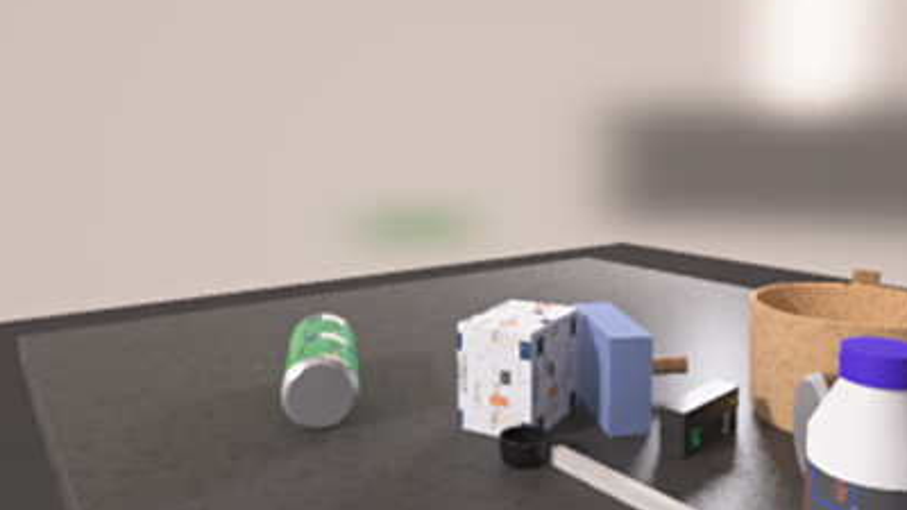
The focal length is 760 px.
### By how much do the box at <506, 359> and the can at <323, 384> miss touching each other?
Around 7 centimetres.

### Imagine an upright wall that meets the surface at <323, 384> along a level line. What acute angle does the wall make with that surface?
Around 0°.

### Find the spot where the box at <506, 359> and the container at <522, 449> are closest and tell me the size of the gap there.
Around 1 centimetre.

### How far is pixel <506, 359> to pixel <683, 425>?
Around 12 centimetres.

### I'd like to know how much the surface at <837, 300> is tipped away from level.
Around 89°.

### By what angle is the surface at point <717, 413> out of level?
Around 89°.

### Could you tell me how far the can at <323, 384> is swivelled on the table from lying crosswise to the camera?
Around 81°.

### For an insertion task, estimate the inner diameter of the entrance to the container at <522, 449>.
Around 3 centimetres.

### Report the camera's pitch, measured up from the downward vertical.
Around 81°.

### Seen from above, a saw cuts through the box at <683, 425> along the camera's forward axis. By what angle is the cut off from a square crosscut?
Around 42°.

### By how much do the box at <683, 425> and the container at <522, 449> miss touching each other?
Around 7 centimetres.

